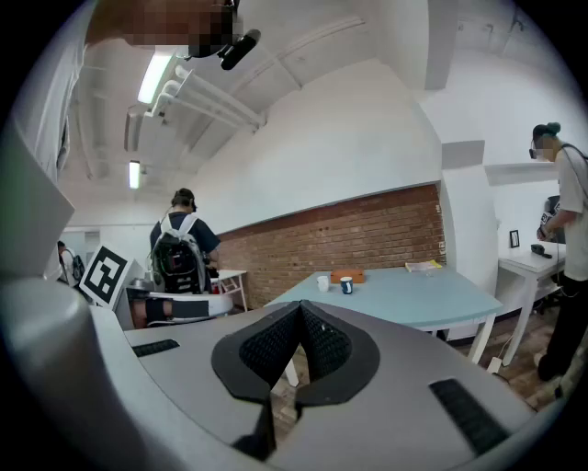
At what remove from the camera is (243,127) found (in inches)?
62.98

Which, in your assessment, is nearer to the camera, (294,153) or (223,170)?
(294,153)

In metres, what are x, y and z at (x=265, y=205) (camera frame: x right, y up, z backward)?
(-0.394, 0.350, -1.621)

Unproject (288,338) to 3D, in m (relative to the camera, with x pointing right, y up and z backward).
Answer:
(-0.007, -0.077, -0.089)

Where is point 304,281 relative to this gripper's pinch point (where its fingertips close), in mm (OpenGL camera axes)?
(57, -355, -1056)

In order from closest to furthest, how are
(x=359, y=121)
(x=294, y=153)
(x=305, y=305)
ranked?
1. (x=305, y=305)
2. (x=359, y=121)
3. (x=294, y=153)

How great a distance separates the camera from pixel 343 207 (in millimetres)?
1287

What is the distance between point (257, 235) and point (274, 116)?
5.450 feet

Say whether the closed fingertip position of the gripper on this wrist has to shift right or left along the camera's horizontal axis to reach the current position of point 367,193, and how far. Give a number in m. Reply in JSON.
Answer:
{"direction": "right", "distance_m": 0.565}

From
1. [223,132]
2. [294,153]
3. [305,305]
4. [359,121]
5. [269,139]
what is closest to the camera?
[305,305]

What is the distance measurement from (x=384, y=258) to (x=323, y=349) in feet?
4.196

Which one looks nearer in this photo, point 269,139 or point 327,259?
point 327,259

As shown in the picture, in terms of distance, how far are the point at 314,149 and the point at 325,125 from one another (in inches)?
11.13

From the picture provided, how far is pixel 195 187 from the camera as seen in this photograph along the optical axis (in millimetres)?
2878

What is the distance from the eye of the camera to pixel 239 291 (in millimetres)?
2176

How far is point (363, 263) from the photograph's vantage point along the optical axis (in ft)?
3.958

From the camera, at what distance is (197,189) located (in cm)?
281.1

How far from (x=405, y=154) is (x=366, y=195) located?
0.478m

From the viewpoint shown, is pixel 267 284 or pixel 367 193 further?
pixel 267 284

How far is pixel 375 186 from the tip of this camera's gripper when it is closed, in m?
1.179

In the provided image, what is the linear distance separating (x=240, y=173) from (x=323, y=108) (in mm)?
1415

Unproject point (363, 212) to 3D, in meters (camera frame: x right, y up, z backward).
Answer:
(0.589, 0.199, -1.191)

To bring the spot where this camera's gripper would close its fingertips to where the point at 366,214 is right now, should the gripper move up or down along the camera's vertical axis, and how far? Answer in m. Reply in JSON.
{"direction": "up", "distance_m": 0.234}

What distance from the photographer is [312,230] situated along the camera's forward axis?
146.6 cm

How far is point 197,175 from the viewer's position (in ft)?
9.210

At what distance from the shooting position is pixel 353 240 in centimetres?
125.2

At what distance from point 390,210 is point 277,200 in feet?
3.760
